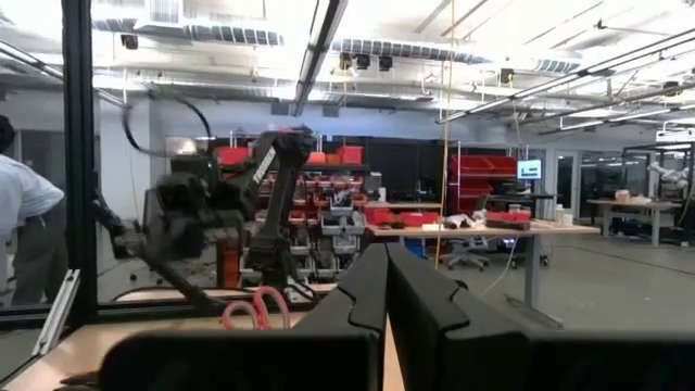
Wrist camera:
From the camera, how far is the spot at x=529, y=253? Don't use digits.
two hundred eighty-four centimetres
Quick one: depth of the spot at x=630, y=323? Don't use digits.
two hundred sixty-eight centimetres
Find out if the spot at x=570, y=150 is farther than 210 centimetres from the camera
yes
